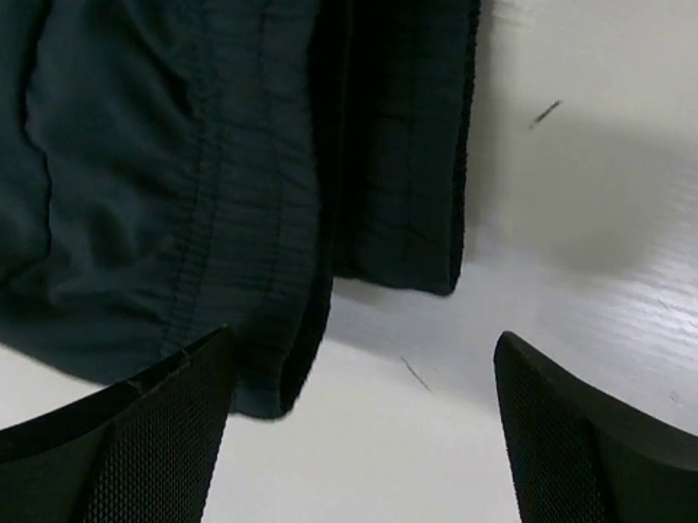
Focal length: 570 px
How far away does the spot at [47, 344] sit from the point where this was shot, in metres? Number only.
0.203

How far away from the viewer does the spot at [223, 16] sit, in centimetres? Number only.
13.9

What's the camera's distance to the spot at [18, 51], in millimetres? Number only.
176

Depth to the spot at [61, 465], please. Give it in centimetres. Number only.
7.2

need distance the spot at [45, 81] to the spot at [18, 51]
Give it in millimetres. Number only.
12

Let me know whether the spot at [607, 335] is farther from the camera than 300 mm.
No

